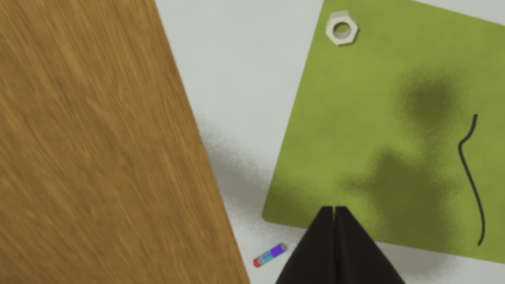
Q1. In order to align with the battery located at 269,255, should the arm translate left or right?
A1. left

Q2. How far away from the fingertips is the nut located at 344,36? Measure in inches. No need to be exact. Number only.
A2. 7

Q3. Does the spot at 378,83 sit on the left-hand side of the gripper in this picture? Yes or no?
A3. no

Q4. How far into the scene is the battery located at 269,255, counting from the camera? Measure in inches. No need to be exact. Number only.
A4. 18

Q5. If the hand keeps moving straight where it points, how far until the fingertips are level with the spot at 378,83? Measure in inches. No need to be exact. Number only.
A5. 7

